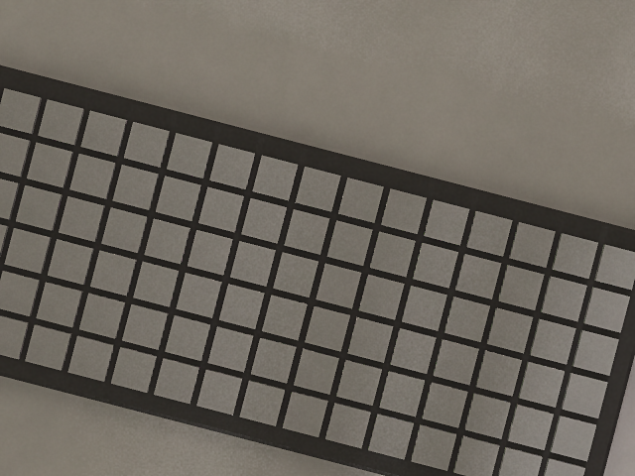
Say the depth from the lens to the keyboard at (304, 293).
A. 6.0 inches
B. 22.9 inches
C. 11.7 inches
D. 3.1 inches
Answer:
B. 22.9 inches
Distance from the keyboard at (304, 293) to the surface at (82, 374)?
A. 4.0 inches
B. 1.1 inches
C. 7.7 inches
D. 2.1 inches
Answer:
A. 4.0 inches
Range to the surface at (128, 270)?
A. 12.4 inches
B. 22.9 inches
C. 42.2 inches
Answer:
B. 22.9 inches
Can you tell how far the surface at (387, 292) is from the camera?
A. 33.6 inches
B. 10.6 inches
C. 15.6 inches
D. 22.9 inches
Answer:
D. 22.9 inches
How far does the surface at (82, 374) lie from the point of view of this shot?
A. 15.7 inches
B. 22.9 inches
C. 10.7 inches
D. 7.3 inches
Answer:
B. 22.9 inches
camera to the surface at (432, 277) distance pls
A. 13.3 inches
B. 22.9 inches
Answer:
B. 22.9 inches
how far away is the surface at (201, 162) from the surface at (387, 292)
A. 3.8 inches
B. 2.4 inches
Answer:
A. 3.8 inches
